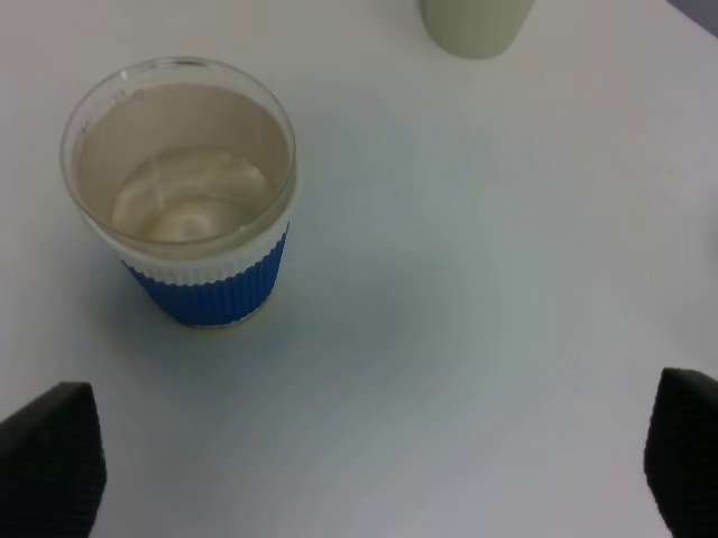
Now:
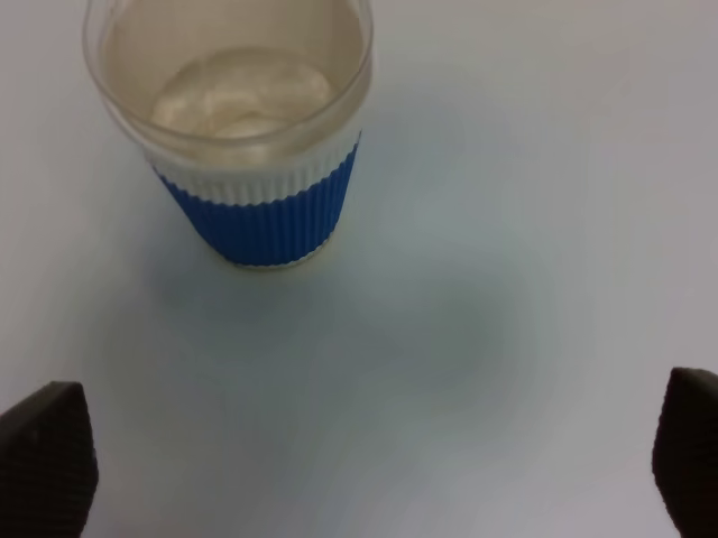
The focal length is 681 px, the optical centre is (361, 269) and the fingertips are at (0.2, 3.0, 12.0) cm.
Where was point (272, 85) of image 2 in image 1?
[215, 175]
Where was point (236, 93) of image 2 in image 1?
[184, 181]
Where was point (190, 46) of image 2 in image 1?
[144, 148]
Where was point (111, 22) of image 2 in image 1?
[82, 139]
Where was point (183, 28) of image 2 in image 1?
[142, 134]
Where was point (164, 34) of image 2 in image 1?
[126, 140]
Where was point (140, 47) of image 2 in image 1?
[106, 153]
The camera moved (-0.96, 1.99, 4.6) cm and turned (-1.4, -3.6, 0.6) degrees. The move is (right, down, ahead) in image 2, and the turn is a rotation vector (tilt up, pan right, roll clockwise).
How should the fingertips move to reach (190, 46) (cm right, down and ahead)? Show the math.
Match in image 1: (144, 148)
Lens distortion: small
Without the rotation = (144, 148) rotated by (1.4, 3.6, -0.6) degrees = (188, 135)
Parallax in y = 135 - 46 = 89 px
Pixels from centre = 135 - 269 = -134 px
Depth = (focal length * move down - pixels from centre * move ahead) / parallax = (681 * 1.99 - (-134) * 4.6) / 89 = (1355.19 - (-616.4)) / 89 = 1971.59 / 89 = 22.2 cm
Right of the camera = (x - centre x) * depth / focal length = (190 - 361) * 22.2 / 681 = -5.6 cm
Down from the camera = (y - centre y) * depth / focal length = (46 - 269) * 22.2 / 681 = -7.3 cm
Offset = (right, down, depth) - fingertips = (-5.6, -7.3, 22.2) - (0.2, 3.0, 12.0) = (-5.8, -10.3, 10.2) cm
If I closed now, would that point be between the fingertips? no
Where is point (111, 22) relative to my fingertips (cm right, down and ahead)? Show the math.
Match in image 1: (82, 139)
Lens distortion: small
Without the rotation = (82, 139) rotated by (1.4, 3.6, -0.6) degrees = (128, 128)
Parallax in y = 128 - 22 = 106 px
Pixels from centre = 128 - 269 = -141 px
Depth = (focal length * move down - pixels from centre * move ahead) / parallax = (681 * 1.99 - (-141) * 4.6) / 106 = (1355.19 - (-648.6)) / 106 = 2003.79 / 106 = 18.9 cm
Right of the camera = (x - centre x) * depth / focal length = (111 - 361) * 18.9 / 681 = -6.9 cm
Down from the camera = (y - centre y) * depth / focal length = (22 - 269) * 18.9 / 681 = -6.9 cm
Offset = (right, down, depth) - fingertips = (-6.9, -6.9, 18.9) - (0.2, 3.0, 12.0) = (-7.1, -9.9, 6.9) cm
If I closed now, would that point be between the fingertips? no
